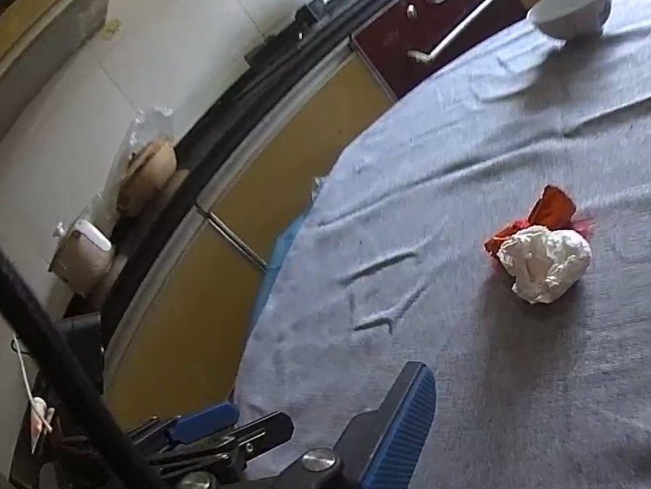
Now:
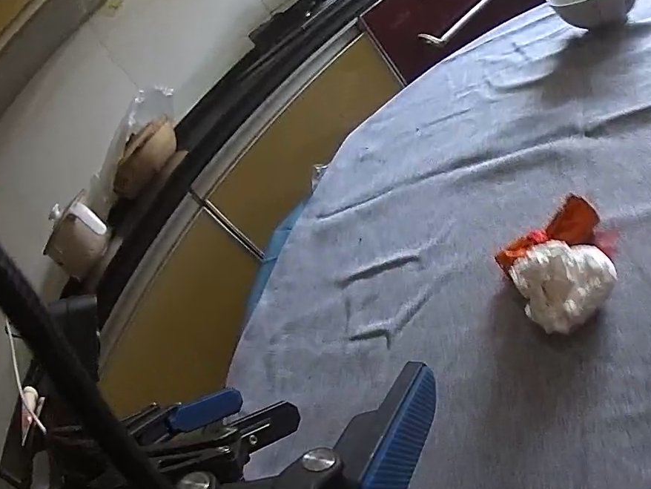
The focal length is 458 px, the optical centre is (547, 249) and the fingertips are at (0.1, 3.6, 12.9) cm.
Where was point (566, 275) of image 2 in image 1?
[546, 253]
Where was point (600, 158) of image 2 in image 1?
[577, 156]
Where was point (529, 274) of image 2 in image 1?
[514, 253]
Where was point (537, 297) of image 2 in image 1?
[522, 274]
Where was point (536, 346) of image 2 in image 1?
[522, 319]
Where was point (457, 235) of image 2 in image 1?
[450, 231]
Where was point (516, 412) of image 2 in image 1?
[505, 379]
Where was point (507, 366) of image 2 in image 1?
[497, 341]
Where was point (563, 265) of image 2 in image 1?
[543, 244]
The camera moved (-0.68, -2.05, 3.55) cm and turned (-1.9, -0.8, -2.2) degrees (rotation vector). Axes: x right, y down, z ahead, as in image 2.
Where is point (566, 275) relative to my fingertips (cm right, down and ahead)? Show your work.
Match in image 1: (546, 253)
Lens distortion: small
Corrected for the turn = (546, 253) rotated by (1.9, 0.8, 2.2) degrees = (553, 238)
Shift in y = 238 − 275 = -37 px
Pixels from centre = 238 − 249 = -11 px
Depth = (focal length × move down − pixels from centre × move ahead) ÷ shift = (458 × (-2.05) − (-11) × 3.55) ÷ (-37) = (-938.9 − (-39.05)) ÷ (-37) = -899.85 ÷ (-37) = 24.3 cm
Right of the camera = (x − centre x) × depth ÷ focal length = (566 − 547) × 24.3 ÷ 458 = 1.0 cm
Down from the camera = (y − centre y) × depth ÷ focal length = (275 − 249) × 24.3 ÷ 458 = 1.4 cm
From the fingertips = (right, down, depth) − fingertips = (1.0, 1.4, 24.3) − (0.1, 3.6, 12.9) = (0.9, -2.2, 11.4) cm
Between the fingers? no
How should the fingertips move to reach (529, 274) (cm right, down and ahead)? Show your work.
Match in image 1: (514, 253)
Lens distortion: small
Corrected for the turn = (514, 253) rotated by (1.9, 0.8, 2.2) degrees = (521, 237)
Shift in y = 237 − 274 = -37 px
Pixels from centre = 237 − 249 = -12 px
Depth = (focal length × move down − pixels from centre × move ahead) ÷ shift = (458 × (-2.05) − (-12) × 3.55) ÷ (-37) = (-938.9 − (-42.6)) ÷ (-37) = -896.3 ÷ (-37) = 24.2 cm
Right of the camera = (x − centre x) × depth ÷ focal length = (529 − 547) × 24.2 ÷ 458 = -1.0 cm
Down from the camera = (y − centre y) × depth ÷ focal length = (274 − 249) × 24.2 ÷ 458 = 1.3 cm
From the fingertips = (right, down, depth) − fingertips = (-1.0, 1.3, 24.2) − (0.1, 3.6, 12.9) = (-1.1, -2.3, 11.3) cm
Between the fingers? no
